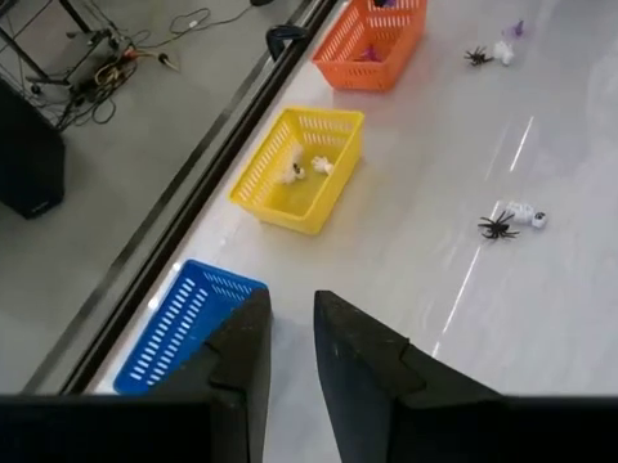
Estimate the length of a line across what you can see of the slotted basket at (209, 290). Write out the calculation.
Actual span ≈ 15.1 cm
Opposite edges: (117, 374), (228, 272)
Span in pixels = √((228 - 117)² + (374 - 272)²) = 151 px
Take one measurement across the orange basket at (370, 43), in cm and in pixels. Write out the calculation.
Actual span ≈ 12.3 cm
Opposite edges: (323, 41), (414, 46)
Span in pixels = √((414 - 323)² + (46 - 41)²) = 91 px
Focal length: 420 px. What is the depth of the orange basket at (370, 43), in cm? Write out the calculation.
Distance = focal length · actual span / span in pixels = 420 · 12.3 / 91 = 56.8 cm
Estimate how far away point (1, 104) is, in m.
2.248
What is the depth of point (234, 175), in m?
0.591
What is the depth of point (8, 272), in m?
2.239
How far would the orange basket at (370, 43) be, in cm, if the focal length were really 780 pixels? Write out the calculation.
Distance = focal length · actual span / span in pixels = 780 · 12.3 / 91 = 105.4 cm
